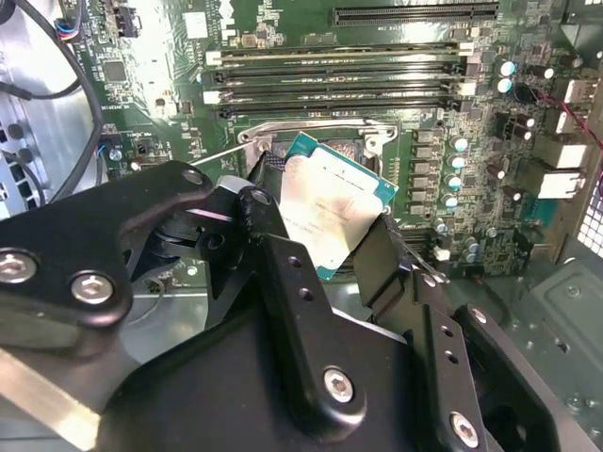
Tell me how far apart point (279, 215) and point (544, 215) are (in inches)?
9.13

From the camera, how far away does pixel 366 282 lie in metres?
0.142

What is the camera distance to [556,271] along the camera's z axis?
9.43 inches

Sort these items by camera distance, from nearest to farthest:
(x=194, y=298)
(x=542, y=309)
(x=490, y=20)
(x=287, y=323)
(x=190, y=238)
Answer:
(x=287, y=323) < (x=190, y=238) < (x=490, y=20) < (x=542, y=309) < (x=194, y=298)

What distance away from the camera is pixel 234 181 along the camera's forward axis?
0.130 meters

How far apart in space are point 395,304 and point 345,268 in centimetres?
17.3

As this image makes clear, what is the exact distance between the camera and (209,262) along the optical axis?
0.110 metres

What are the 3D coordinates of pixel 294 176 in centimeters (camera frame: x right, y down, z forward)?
(-0.2, -1.8, 14.3)

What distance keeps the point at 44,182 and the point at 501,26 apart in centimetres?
32.1

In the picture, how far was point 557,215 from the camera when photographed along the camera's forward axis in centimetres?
25.3

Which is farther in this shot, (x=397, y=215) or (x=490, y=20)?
(x=397, y=215)

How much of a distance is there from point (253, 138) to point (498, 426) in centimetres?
19.7

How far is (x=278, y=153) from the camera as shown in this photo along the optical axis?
0.803 ft

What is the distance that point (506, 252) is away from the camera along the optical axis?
0.944 feet

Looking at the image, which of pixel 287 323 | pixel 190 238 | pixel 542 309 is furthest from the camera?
pixel 542 309

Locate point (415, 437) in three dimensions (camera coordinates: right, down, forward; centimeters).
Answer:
(2.2, 4.1, 7.0)

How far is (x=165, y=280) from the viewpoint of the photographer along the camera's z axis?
0.297m

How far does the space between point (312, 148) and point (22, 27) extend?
0.701 feet

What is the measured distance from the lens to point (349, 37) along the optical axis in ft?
0.709

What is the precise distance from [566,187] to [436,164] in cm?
7.9

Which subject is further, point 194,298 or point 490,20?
point 194,298

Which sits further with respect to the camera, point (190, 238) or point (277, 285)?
point (190, 238)

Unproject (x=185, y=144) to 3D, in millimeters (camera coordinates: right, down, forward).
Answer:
(-76, -52, 246)
